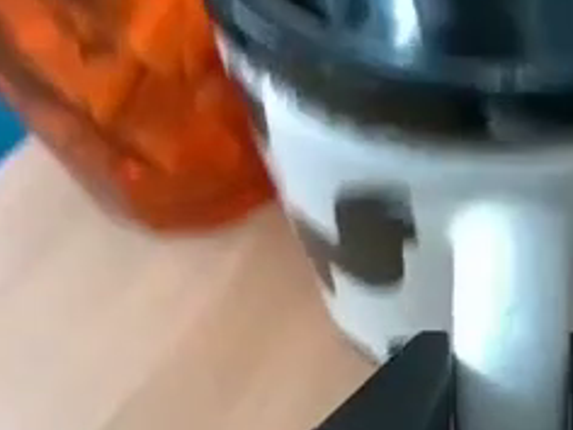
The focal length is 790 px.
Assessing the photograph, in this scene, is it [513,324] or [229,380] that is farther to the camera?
[229,380]

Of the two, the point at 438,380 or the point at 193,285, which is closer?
the point at 438,380

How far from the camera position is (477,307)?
0.090 m

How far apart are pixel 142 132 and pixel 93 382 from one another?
0.059m

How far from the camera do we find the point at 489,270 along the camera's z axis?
9.0 cm

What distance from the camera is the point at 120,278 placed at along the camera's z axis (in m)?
0.212

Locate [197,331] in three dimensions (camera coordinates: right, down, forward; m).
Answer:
(-0.020, 0.028, 0.196)

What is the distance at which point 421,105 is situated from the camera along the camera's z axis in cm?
8.9

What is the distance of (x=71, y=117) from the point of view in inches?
7.38

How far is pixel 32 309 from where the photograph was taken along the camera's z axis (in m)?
0.213

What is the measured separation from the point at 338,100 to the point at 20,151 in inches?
6.92

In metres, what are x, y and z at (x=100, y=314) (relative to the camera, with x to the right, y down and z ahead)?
(-0.044, 0.025, 0.207)

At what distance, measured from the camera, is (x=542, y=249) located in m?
0.090

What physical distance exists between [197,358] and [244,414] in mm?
21

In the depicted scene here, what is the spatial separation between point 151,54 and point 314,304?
0.068m

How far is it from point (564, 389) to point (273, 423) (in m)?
0.096

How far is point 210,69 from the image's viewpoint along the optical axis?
0.593 ft

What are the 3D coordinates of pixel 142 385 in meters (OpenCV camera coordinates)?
(-0.032, 0.039, 0.191)

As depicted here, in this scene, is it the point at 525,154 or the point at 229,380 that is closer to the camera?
the point at 525,154

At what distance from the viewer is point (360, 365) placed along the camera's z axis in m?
0.178

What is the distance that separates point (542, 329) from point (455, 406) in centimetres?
1.4
